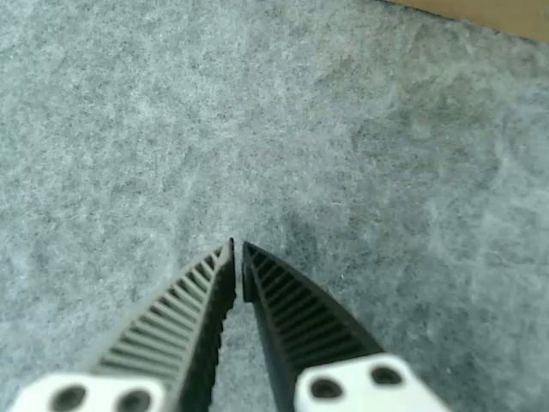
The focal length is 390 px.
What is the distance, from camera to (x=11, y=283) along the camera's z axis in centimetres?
15.8

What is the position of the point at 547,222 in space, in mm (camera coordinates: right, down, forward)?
(103, 6, 147)

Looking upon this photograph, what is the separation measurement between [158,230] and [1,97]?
0.100m

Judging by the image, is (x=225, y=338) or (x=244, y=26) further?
(x=244, y=26)

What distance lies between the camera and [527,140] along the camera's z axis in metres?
0.154

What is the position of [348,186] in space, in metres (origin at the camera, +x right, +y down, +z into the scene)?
(0.030, -0.008, 0.155)

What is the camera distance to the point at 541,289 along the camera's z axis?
0.465 ft

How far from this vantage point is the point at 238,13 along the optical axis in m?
0.176

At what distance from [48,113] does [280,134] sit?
104 millimetres

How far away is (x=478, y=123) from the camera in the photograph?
15.7 centimetres

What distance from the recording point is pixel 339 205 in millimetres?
154

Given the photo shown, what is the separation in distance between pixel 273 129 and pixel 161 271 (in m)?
0.074

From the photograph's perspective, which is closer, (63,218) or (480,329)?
(480,329)

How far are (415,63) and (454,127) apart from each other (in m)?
0.032

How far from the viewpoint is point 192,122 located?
0.166 metres

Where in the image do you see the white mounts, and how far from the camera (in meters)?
(352,384), 0.073 meters

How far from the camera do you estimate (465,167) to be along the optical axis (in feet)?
0.503
